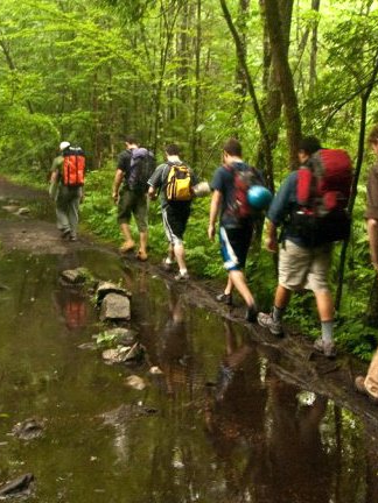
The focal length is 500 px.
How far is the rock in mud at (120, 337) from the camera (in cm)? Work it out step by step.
Edge pixels: (107, 332), (135, 335)
Actual span ≈ 35.9 cm
Apparent span = √((135 − 107)² + (335 − 332)²) = 28 px
Distance = focal length × actual span / apparent span = 500 × 35.9 / 28 = 641.1 cm
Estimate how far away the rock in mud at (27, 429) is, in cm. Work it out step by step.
Edge pixels: (10, 434), (44, 424)
Actual span ≈ 29.7 cm
Apparent span = √((44 − 10)² + (434 − 424)²) = 35 px
Distance = focal length × actual span / apparent span = 500 × 29.7 / 35 = 424.3 cm
